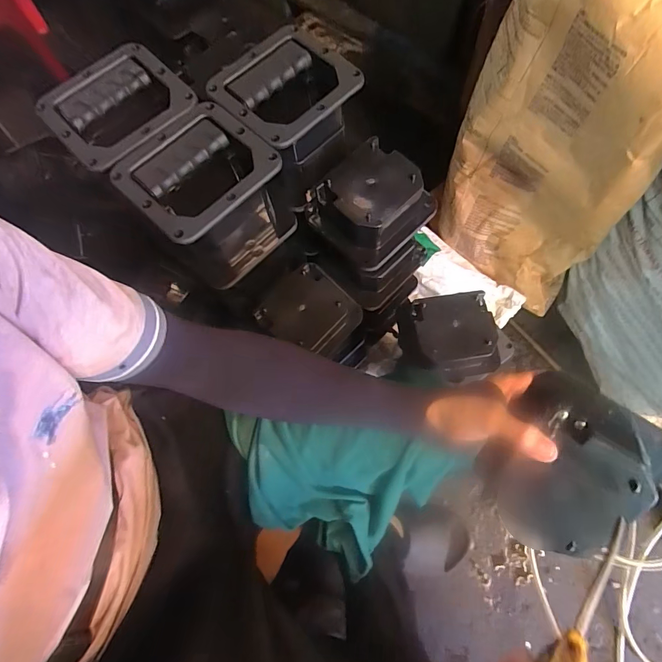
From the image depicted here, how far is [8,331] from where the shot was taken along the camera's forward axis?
0.252 m

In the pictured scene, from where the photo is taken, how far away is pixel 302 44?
1.672ft

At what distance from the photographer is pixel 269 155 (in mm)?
454

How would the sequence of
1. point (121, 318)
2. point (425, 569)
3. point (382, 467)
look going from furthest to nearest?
point (425, 569), point (382, 467), point (121, 318)

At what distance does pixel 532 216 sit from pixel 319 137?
0.494 m

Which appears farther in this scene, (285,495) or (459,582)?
(459,582)

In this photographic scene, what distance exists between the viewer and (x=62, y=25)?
4.496 ft

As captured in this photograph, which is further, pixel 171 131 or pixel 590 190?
pixel 590 190

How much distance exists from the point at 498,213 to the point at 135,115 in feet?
2.147

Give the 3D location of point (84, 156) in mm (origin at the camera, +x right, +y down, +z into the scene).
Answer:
(-270, -191, 471)

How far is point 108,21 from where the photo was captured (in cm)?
124.8

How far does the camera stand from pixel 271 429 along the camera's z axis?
0.438 metres

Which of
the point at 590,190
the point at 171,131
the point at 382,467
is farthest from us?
the point at 590,190

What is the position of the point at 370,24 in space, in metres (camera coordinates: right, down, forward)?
(0.126, -0.912, 1.215)

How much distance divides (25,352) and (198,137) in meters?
0.316

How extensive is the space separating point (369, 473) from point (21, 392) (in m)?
0.313

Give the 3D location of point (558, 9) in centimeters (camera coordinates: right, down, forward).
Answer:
(30.2, -42.3, 51.7)

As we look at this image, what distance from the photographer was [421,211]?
1.736ft

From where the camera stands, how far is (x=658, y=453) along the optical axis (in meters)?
0.313

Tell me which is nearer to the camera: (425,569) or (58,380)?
(58,380)

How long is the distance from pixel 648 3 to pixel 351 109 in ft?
2.860

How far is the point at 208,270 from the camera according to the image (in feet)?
1.734

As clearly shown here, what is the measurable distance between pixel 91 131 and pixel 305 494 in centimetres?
49.0
